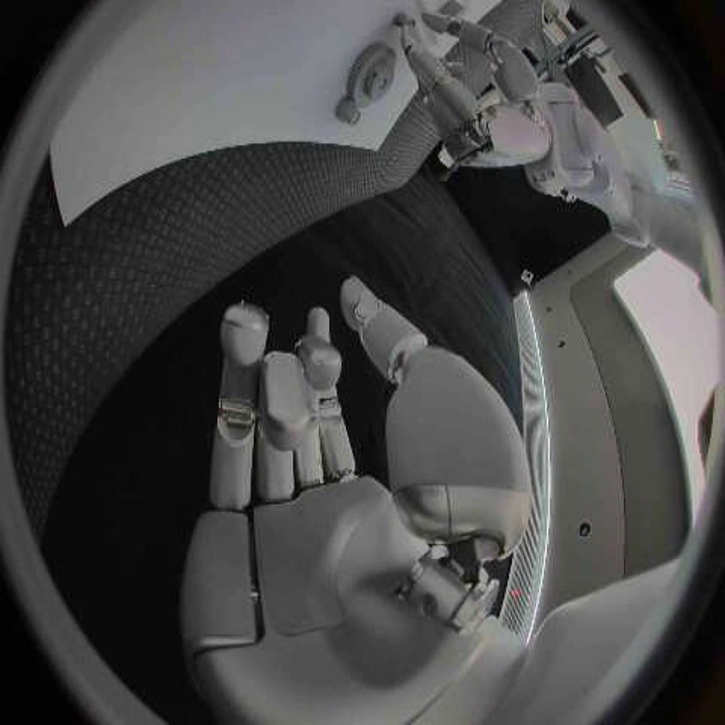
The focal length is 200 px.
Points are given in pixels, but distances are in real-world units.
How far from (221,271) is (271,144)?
0.122m

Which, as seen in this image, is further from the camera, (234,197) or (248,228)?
(248,228)

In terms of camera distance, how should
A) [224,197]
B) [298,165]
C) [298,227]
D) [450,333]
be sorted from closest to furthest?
[224,197]
[298,165]
[298,227]
[450,333]

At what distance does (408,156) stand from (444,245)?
3.956 feet

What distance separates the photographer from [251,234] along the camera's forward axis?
0.191 m

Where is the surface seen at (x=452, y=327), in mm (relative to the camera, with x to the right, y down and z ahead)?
(572, -168, 1141)

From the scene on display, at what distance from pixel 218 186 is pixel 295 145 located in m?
0.079

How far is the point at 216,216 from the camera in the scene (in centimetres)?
13.0

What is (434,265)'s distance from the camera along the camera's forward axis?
1.234 metres

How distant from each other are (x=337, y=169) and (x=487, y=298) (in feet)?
5.986

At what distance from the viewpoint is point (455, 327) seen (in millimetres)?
1162

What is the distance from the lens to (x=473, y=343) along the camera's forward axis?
4.047ft

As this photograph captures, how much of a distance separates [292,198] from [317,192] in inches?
2.09

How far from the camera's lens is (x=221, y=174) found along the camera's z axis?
10.4 centimetres

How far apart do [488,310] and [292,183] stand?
1.817m

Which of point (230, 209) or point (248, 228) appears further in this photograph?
point (248, 228)

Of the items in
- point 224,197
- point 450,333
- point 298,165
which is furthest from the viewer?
point 450,333

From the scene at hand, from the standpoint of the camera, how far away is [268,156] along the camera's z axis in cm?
12.8

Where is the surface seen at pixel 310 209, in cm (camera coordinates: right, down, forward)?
(-7.0, -18.0, 26.2)

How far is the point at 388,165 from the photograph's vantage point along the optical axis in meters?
0.362

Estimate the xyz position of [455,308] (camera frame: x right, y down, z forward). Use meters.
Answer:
(0.640, -0.277, 1.222)

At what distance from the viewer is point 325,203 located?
11.22 inches
